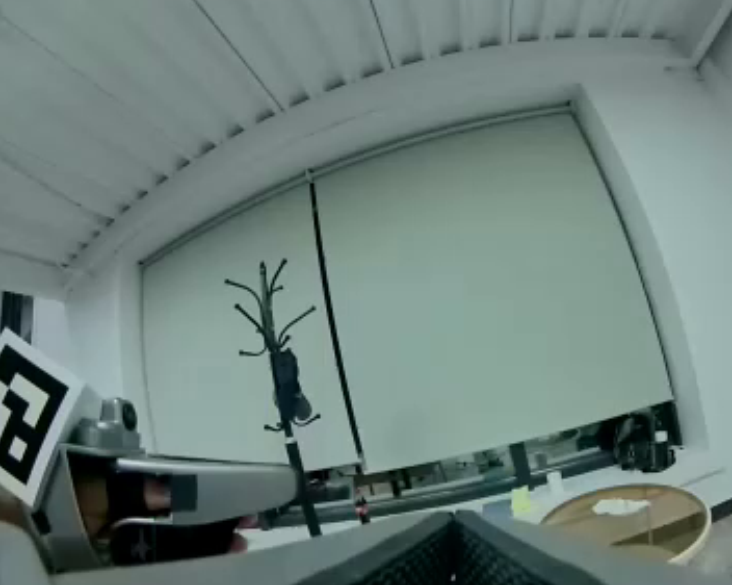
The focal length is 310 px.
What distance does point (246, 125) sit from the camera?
6.912 feet

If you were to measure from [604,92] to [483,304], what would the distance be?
151.7 cm

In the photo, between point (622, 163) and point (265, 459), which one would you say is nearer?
point (622, 163)

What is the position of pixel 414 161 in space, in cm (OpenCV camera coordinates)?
(27.0, -81.5, 193.4)

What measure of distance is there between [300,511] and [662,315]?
2.460 metres

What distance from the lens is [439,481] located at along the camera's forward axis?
68.70 inches

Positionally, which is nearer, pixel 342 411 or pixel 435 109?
pixel 342 411

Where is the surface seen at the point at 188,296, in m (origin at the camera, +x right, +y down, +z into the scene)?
(-1.306, -0.006, 2.324)

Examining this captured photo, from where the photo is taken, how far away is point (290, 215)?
215.8 cm

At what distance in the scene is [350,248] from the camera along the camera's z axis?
1.916m

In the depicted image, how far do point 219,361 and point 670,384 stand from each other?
2.696 meters

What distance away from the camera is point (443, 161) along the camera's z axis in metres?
1.864

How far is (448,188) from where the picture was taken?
1.801m

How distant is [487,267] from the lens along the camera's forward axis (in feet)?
5.213

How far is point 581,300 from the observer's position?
1.361 m

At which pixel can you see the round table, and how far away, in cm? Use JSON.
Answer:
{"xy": [656, 525], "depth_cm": 56.5}

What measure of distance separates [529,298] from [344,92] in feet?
5.529

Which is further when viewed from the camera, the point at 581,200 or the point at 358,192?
the point at 358,192
